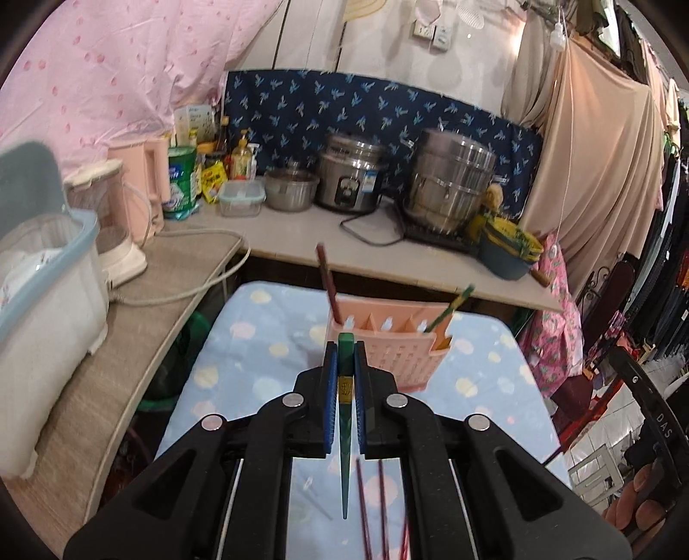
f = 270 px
<question>Which lies at the greater depth: the spot at pixel <162, 378> or the spot at pixel <407, 56>?</question>
<answer>spot at pixel <407, 56></answer>
<question>Going by depth from the camera, is the spot at pixel <398, 227> the nearer one relative to the spot at pixel <265, 305>? (yes/no)</question>
<answer>no</answer>
<question>Please compute the straight-line distance between the spot at pixel <393, 75> and the spot at pixel <398, 227>. In m, please. A rough figure will do. Digits only.</question>
<answer>0.72</answer>
<question>farther from camera: the spot at pixel <154, 303> than the spot at pixel <318, 73>? (yes/no)</question>
<answer>no</answer>
